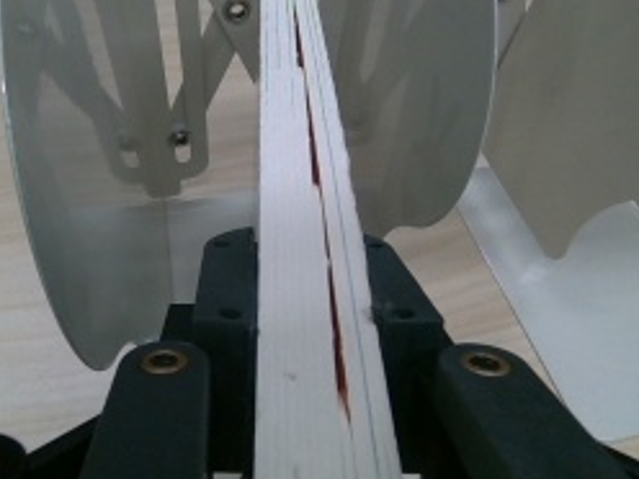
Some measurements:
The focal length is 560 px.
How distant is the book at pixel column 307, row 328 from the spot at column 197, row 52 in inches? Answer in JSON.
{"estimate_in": 5.9}

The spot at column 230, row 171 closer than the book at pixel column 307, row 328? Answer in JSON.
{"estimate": false}

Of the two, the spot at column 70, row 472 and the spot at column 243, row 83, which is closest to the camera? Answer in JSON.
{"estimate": "spot at column 70, row 472"}

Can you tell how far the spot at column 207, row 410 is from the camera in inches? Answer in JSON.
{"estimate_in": 2.5}

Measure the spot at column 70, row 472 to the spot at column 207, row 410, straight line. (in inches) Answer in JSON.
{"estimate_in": 0.8}

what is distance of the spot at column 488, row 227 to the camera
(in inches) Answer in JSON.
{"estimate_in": 10.6}

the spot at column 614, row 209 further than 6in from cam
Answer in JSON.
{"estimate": true}

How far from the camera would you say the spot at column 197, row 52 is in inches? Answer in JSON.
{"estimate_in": 7.9}

